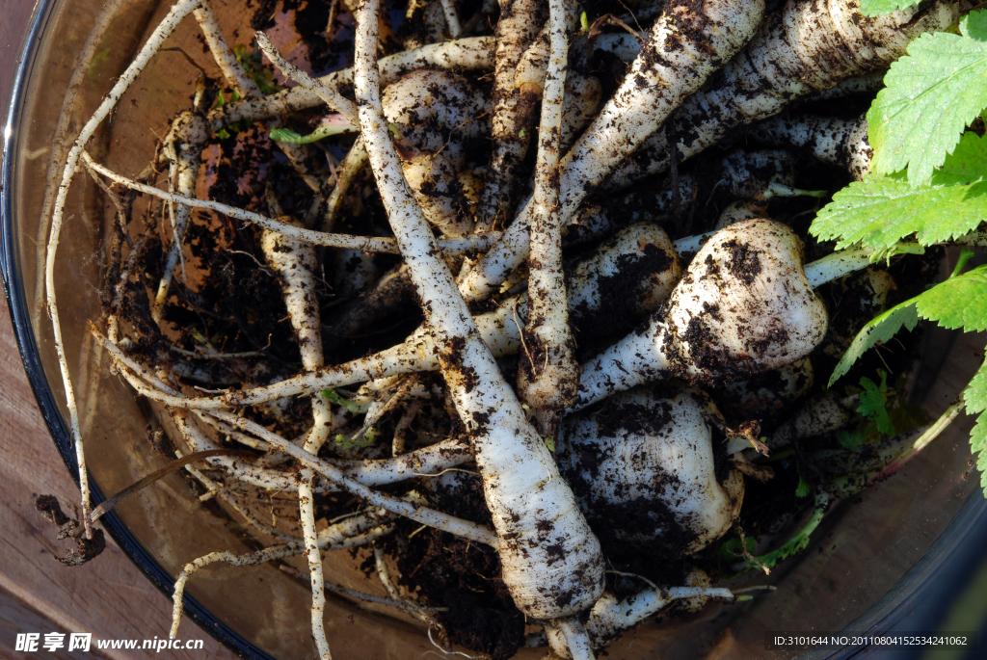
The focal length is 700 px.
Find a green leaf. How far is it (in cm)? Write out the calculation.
Location: (876, 333)
Edges: (827, 384), (914, 302)
Span in the image = √((914 - 827)² + (384 - 302)²) = 120 px
Actual span ≈ 4.2 cm
Distance from the camera = focal length · actual span / span in the image = 700 · 4.2 / 120 = 24.5 cm
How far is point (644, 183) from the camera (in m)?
0.311
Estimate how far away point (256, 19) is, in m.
0.341
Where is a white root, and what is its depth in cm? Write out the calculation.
Location: (495, 324)
Edges: (148, 395), (677, 260)
Span in the image = √((677 - 148)² + (395 - 260)²) = 546 px
Actual span ≈ 21.8 cm
Distance from the camera = focal length · actual span / span in the image = 700 · 21.8 / 546 = 27.9 cm
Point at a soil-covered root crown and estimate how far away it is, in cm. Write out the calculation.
Location: (652, 472)
Edges: (582, 413), (721, 534)
Span in the image = √((721 - 582)² + (534 - 413)²) = 184 px
Actual span ≈ 7.3 cm
Distance from the camera = focal length · actual span / span in the image = 700 · 7.3 / 184 = 27.8 cm
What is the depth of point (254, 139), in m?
0.339
